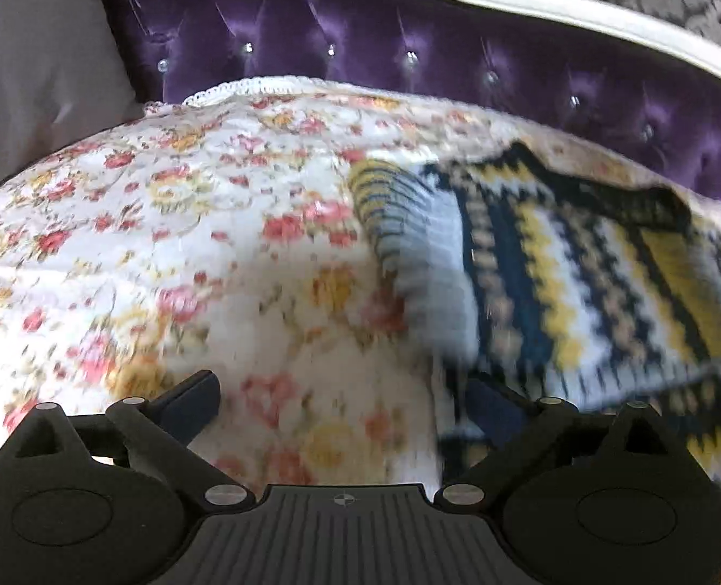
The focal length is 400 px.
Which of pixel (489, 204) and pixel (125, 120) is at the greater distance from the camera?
pixel (125, 120)
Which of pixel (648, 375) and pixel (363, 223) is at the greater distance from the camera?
pixel (363, 223)
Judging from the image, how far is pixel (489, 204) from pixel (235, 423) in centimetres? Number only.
18.6
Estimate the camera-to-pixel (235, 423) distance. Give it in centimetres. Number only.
13.8
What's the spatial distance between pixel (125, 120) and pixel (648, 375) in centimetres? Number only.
46.6
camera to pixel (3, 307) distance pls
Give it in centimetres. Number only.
15.2
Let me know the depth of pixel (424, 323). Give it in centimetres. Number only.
14.9
